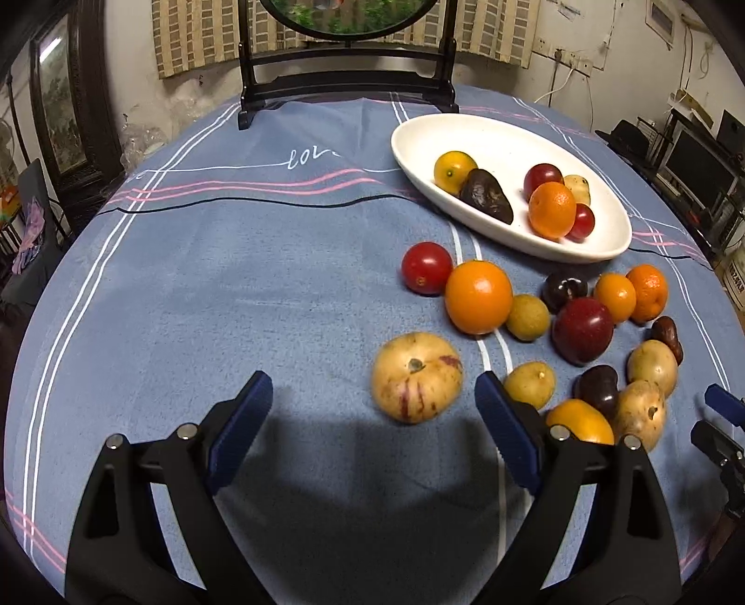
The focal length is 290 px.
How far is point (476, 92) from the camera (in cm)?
50.0
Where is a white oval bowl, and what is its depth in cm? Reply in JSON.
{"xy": [601, 242], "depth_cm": 19.9}
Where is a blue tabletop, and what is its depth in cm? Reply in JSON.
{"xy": [233, 289], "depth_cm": 16.5}
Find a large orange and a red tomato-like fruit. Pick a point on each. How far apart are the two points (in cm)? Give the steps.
Large orange: pixel (478, 297), depth: about 13.3 cm
Red tomato-like fruit: pixel (427, 273), depth: about 15.4 cm
Difference in the image plane: about 2.5 cm
Depth difference = 15.4 - 13.3 = 2.1 cm
Total distance = sqrt(difference in the image plane^2 + depth difference^2) = sqrt(2.5^2 + 2.1^2) = 3.3 cm
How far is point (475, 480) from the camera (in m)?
0.10
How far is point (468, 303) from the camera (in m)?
0.14
